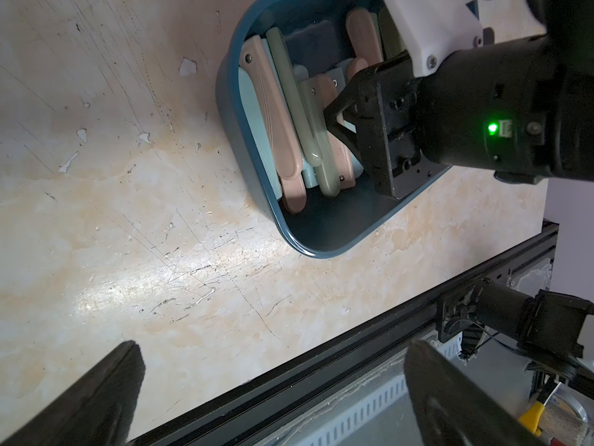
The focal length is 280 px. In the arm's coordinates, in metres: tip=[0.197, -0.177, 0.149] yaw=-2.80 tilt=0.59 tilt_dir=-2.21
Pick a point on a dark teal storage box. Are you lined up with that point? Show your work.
Dark teal storage box: at (340, 221)
Where the gripper would land: (181, 248)
Error right in the image ~ 0.117 m
Error up in the image ~ 0.016 m
Image right, in the arm's axes = (cos(yaw), sin(yaw)) = (cos(-2.80), sin(-2.80)) = (-0.942, -0.335)
Image up, in the arm's axes = (-sin(yaw), cos(yaw)) = (0.335, -0.942)
Move = error right * image right + error up * image up = 0.117 * (-0.942, -0.335) + 0.016 * (0.335, -0.942) = (-0.105, -0.054) m
New position = tip + move = (0.197, -0.177) + (-0.105, -0.054) = (0.092, -0.231) m
Distance to move = sqrt((-0.105)**2 + (-0.054)**2) = 0.118 m
Lined up (within 0.02 m)? 0.118 >= 0.02, so no
